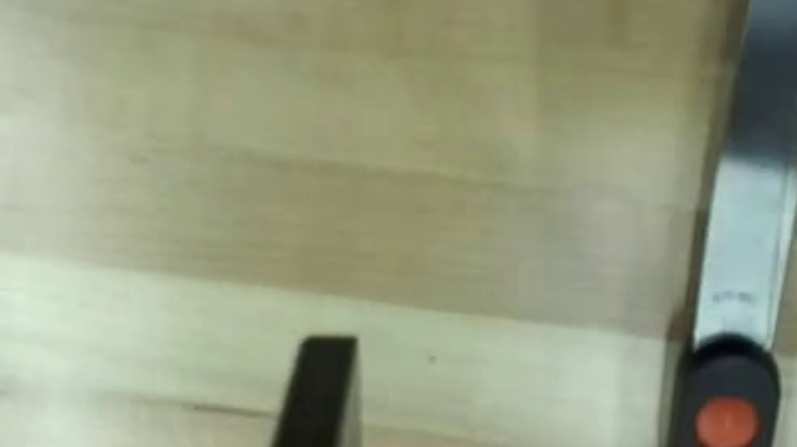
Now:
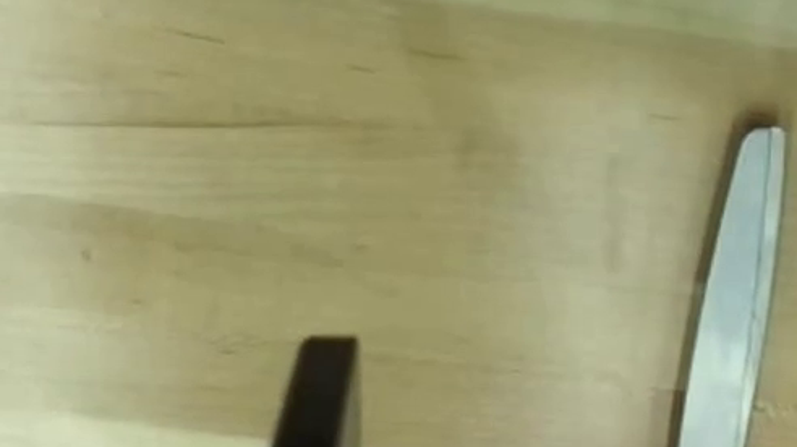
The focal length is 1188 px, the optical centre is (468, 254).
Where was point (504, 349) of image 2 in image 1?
[481, 154]
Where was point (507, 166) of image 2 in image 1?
out of view
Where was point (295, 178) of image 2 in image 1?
out of view
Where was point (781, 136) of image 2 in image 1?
out of view
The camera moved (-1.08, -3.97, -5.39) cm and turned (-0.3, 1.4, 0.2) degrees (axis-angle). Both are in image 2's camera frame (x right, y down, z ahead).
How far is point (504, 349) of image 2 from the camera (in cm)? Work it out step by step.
In image 1: (481, 154)
Lens distortion: small
Corrected for the turn = (481, 154) rotated by (0.3, -1.4, -0.2) degrees = (452, 148)
Shift in y = 148 - 349 = -201 px
Pixels from centre = 148 - 254 = -106 px
Depth = (focal length * move down - pixels from centre * move ahead) / shift = (1188 * (-3.97) - (-106) * (-5.39)) / (-201) = (-4716.36 - 571.34) / (-201) = -5287.7 / (-201) = 26.3 cm
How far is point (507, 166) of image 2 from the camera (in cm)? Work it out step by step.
In image 1: out of view, so can't triangulate
Depth by eye ~ 24.7 cm
